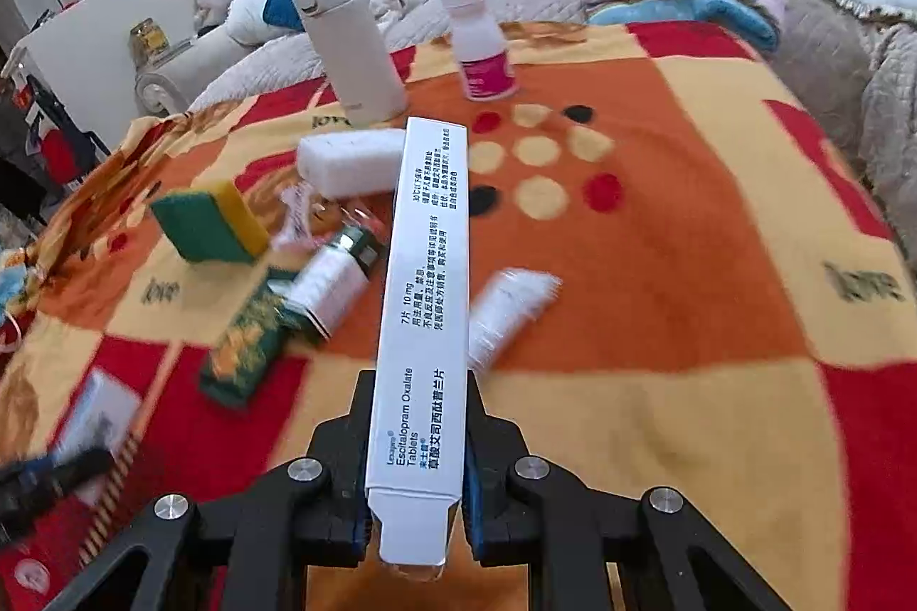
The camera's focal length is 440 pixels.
The long white Escitalopram tablet box at x=420, y=331 is approximately twenty millimetres in width.
When the beige flask at x=349, y=53 and the long white Escitalopram tablet box at x=420, y=331 are compared by distance to the camera, the closer is the long white Escitalopram tablet box.
In camera coordinates, the pill bottle at x=478, y=43 has a depth of three hundred forty millimetres.
The actual distance between the beige flask at x=349, y=53 and the long white Escitalopram tablet box at x=420, y=331 is close to three hundred fifty millimetres.
The white foam block at x=349, y=161 lies at roughly two hundred sixty-four millimetres from the camera.
